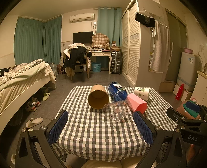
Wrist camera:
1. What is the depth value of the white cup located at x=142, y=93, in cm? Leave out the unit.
36.8
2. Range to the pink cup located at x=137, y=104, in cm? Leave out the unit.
27.7
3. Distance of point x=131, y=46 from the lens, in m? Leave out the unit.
1.648
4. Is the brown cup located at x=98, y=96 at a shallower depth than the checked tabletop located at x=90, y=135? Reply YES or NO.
NO
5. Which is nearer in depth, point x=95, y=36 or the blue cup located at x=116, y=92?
blue cup located at x=116, y=92
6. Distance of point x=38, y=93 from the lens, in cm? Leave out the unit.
138.2
